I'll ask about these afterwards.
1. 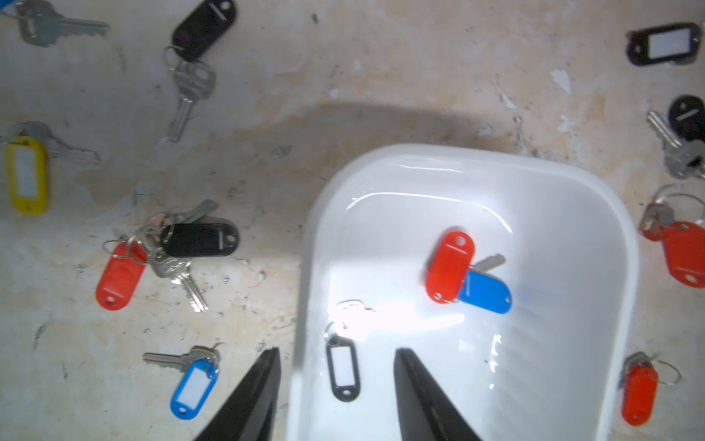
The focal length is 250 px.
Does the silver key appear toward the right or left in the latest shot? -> Left
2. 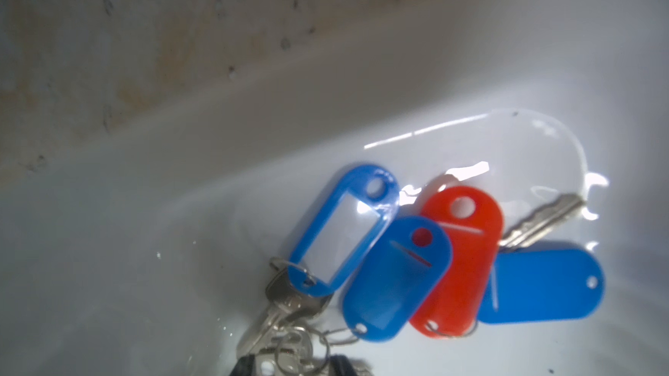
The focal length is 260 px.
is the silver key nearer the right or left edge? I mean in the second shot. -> Right
